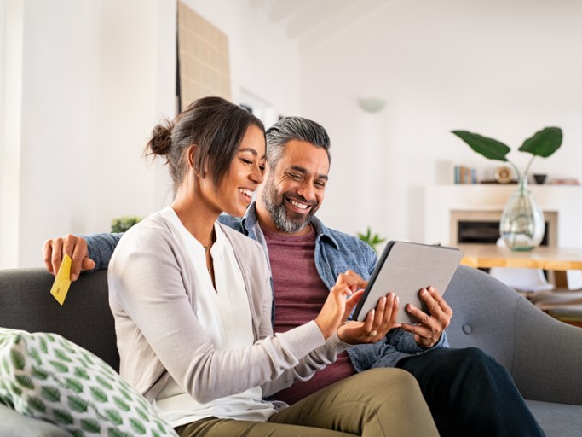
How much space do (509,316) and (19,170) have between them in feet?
6.98

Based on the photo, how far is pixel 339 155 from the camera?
7.86m

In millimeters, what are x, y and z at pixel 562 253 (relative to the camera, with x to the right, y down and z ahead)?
(1648, 209, 4331)

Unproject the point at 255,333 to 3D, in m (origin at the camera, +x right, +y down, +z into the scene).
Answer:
(-0.08, 0.26, 1.62)

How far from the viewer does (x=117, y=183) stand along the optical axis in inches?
157

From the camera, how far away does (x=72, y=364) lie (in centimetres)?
100

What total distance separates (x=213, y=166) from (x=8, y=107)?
6.33ft

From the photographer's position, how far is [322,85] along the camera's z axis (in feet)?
25.9

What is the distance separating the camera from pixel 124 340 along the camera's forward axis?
1419 mm

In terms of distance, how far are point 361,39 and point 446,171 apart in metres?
1.72

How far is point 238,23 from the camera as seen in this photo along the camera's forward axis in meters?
5.81

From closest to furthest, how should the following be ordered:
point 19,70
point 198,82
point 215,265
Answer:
1. point 215,265
2. point 19,70
3. point 198,82

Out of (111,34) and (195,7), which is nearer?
(111,34)

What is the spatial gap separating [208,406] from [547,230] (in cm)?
659

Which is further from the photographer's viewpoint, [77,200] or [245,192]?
[77,200]

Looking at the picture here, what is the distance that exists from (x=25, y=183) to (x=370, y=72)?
528cm

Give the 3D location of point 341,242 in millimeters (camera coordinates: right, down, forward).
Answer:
(147, 71, 2094)

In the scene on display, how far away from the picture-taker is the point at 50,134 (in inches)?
132

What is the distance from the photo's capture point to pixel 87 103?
384 centimetres

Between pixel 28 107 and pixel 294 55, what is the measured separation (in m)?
4.96

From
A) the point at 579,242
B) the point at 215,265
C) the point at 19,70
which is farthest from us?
the point at 579,242

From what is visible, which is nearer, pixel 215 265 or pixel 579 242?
pixel 215 265

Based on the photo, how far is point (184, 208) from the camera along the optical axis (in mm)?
1545
